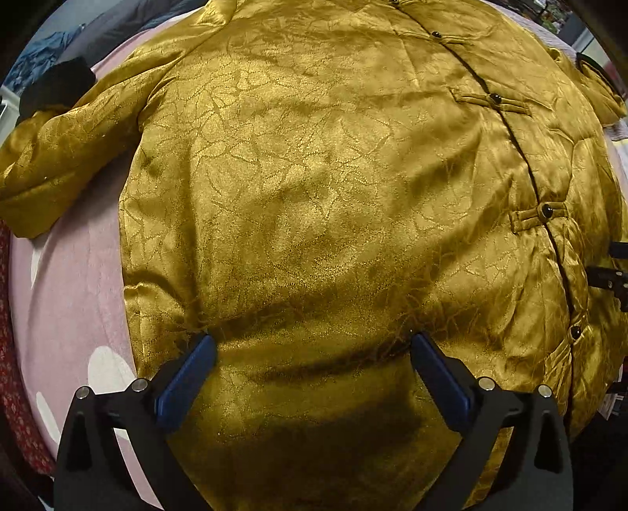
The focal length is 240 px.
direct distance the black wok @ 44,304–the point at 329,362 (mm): Not in frame
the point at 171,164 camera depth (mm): 104
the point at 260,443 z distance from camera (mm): 100
